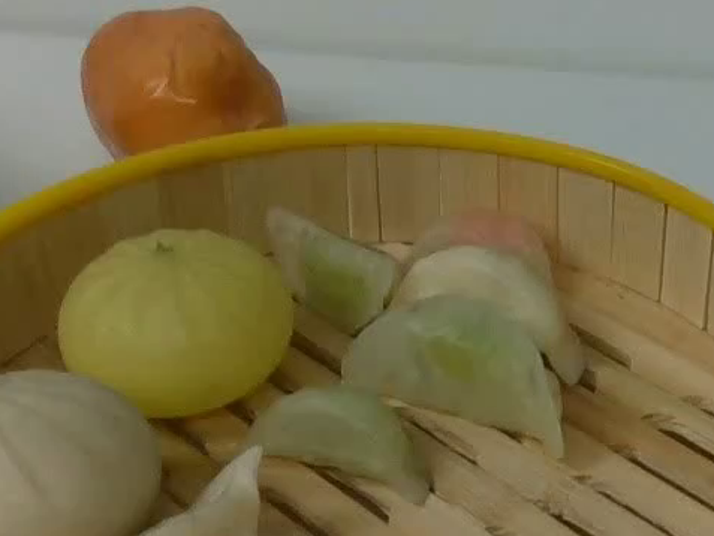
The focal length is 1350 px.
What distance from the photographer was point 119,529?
0.303 meters

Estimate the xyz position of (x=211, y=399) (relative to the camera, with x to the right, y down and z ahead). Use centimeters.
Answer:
(-3.6, 3.3, 34.9)

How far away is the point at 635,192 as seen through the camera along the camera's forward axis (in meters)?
0.372

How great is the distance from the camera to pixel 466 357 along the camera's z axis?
13.28 inches

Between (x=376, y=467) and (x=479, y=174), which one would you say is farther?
(x=479, y=174)

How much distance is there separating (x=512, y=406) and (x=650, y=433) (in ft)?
0.125

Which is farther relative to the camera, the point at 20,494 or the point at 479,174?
the point at 479,174

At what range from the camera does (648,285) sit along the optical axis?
1.254ft

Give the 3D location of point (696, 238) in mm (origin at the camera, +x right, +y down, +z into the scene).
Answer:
(91, -8, 358)

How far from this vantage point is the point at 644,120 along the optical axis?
0.532m

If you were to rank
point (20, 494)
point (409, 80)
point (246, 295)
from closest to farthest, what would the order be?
point (20, 494) → point (246, 295) → point (409, 80)

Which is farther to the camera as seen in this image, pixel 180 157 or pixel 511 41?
pixel 511 41

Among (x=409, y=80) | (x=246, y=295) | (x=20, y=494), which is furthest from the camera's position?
(x=409, y=80)

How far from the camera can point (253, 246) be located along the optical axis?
40.6 centimetres

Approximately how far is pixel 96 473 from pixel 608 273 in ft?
0.528

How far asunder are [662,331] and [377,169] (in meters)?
0.096

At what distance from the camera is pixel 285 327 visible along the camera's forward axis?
364mm

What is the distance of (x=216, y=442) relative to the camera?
0.349 m

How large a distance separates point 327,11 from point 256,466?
311mm

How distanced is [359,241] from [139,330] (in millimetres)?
96

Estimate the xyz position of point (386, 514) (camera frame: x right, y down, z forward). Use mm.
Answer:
(7, 59, 324)

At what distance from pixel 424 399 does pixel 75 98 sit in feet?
0.905

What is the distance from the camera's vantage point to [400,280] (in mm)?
373
